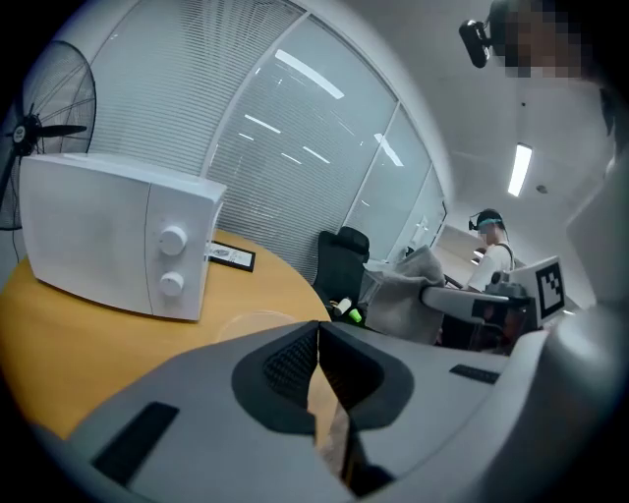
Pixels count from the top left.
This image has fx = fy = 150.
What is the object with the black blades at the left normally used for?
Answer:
Blowing air to cool people
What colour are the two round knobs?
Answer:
White
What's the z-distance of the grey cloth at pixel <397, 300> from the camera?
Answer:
The range from the camera to the grey cloth at pixel <397, 300> is 17.7 cm.
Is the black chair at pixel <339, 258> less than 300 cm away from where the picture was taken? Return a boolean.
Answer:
True
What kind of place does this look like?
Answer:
An indoor office or lab room
